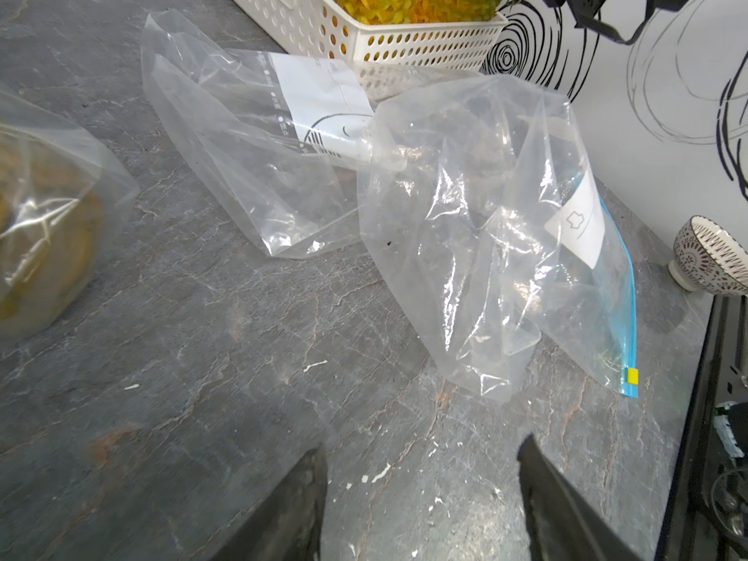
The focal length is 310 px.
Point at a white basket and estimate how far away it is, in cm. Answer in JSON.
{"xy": [312, 28], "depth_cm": 31.8}
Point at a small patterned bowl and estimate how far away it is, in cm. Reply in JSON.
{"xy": [711, 263], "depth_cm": 38.4}
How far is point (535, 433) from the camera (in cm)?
23.9
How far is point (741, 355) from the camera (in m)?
0.392
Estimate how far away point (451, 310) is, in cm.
17.6
